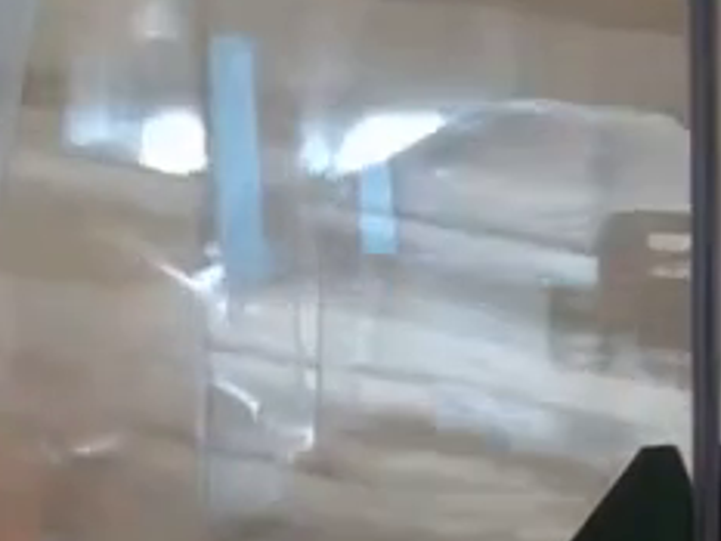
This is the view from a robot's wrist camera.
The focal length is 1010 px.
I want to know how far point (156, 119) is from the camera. roughly 30.8 centimeters
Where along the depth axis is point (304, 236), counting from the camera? roughly 29.4 centimeters
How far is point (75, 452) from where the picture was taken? roughly 32.4 centimeters
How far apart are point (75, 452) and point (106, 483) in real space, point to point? roughly 1.3 centimeters
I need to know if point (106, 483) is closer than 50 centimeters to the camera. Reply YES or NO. YES
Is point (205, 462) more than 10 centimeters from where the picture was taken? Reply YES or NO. YES
